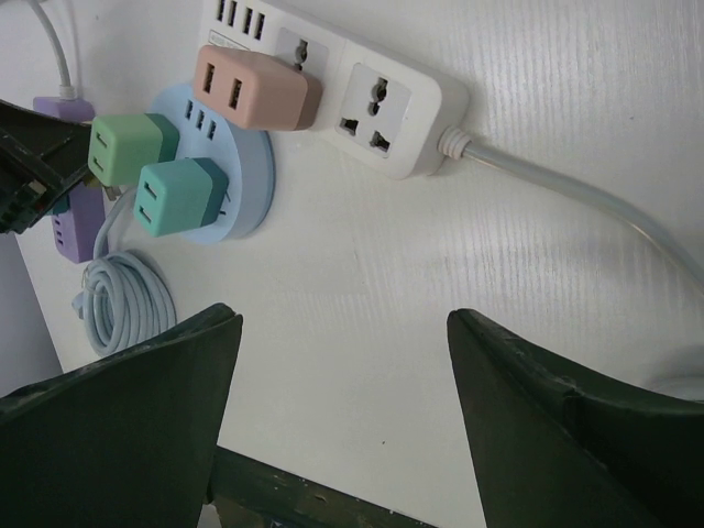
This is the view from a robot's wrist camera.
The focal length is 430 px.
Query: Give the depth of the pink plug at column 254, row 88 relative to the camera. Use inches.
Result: I'd estimate 7.0 inches.
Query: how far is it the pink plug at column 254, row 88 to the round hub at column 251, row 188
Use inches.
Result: Best guess: 4.0 inches.
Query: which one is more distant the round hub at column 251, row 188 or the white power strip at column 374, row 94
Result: the round hub
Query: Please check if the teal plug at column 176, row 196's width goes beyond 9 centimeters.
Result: no
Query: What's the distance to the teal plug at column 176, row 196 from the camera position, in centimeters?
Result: It's 24.7 centimeters away.
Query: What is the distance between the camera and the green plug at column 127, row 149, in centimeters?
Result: It's 26.3 centimeters away.
